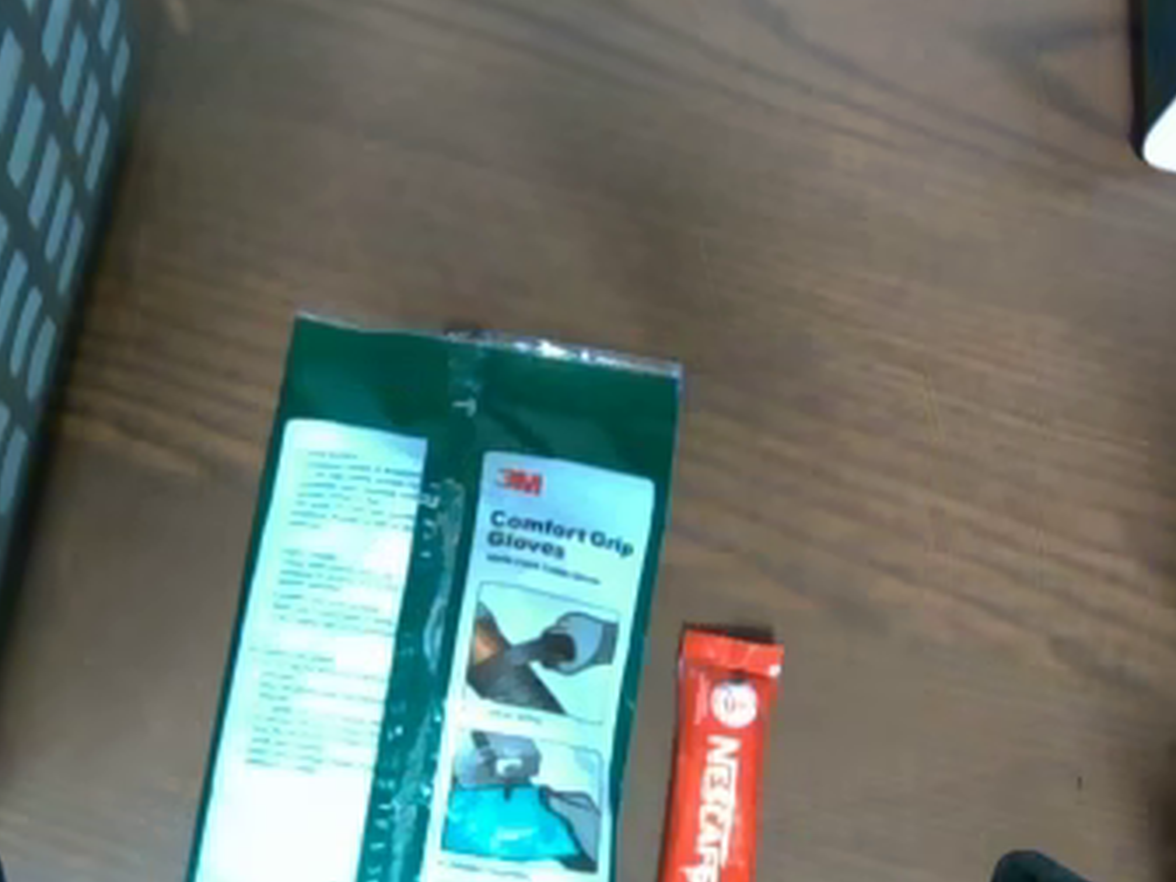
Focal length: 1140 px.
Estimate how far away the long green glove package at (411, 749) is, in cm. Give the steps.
Physical span ≈ 12.9 cm
Endpoints: (219, 727), (619, 774)
Span in the image = sqrt((619 - 219)^2 + (774 - 727)^2) = 403 px
Distance = focal length * physical span / span in the image = 1140 * 12.9 / 403 = 36.5 cm
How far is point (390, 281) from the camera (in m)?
0.414
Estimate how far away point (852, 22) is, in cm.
45.4
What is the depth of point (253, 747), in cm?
36.1
